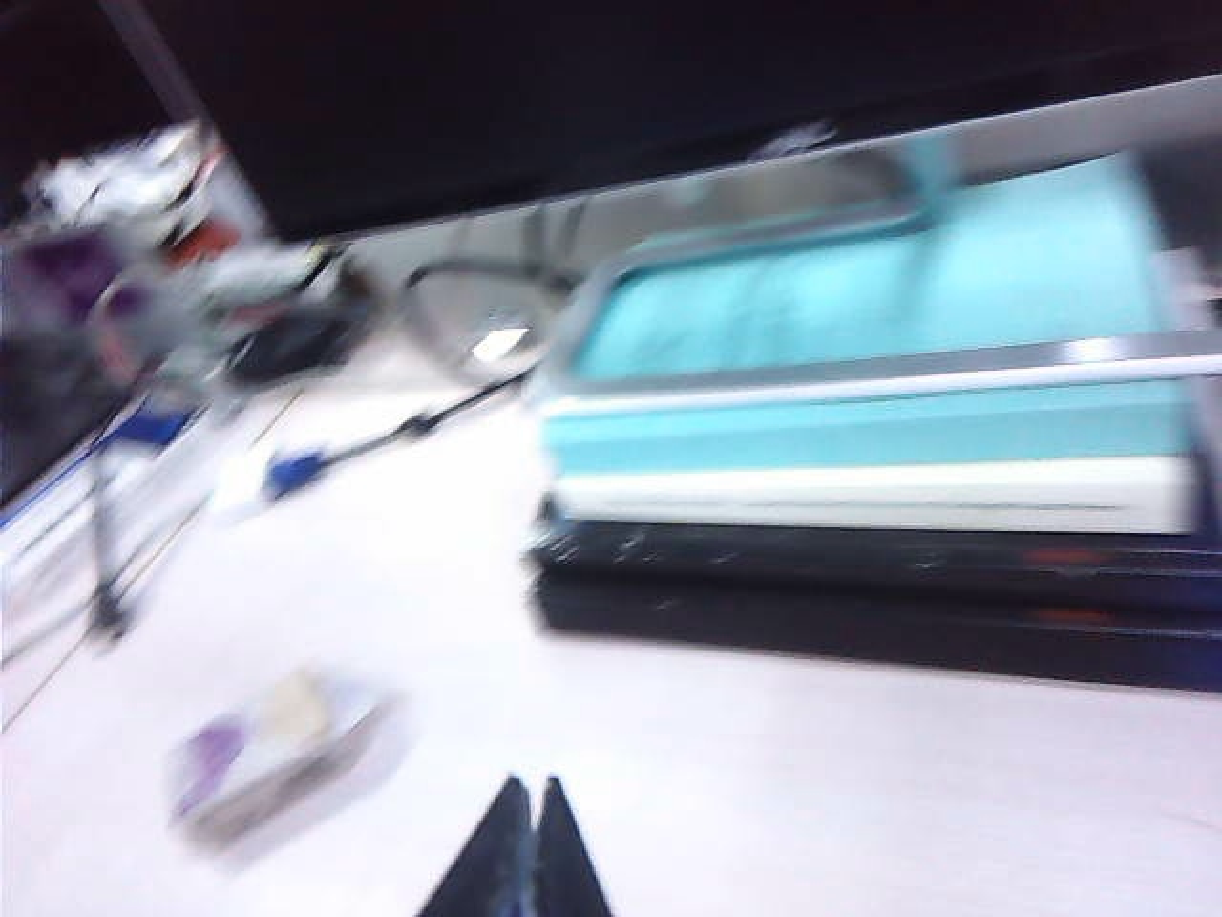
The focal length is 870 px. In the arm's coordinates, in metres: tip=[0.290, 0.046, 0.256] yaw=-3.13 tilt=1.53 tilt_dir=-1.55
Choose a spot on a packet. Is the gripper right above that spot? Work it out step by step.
Packet: at (275, 753)
Where the gripper would land: below the picture
Offset right in the picture ≈ -0.216 m
Offset up in the picture ≈ 0.189 m
Picture right, in the arm's axes = (cos(yaw), sin(yaw)) = (cos(-3.13), sin(-3.13)) = (-1.000, -0.012)
Picture up, in the arm's axes = (-sin(yaw), cos(yaw)) = (0.012, -1.000)
Move = offset right × picture right + offset up × picture up = -0.216 × (-1.000, -0.012) + 0.189 × (0.012, -1.000) = (0.218, -0.186) m
New position = tip + move = (0.290, 0.046) + (0.218, -0.186) = (0.508, -0.140) m
Distance to move = √(0.218² + (-0.186)²) = 0.287 m
Lined up (within 0.02 m)? 0.287 ≥ 0.02, so no
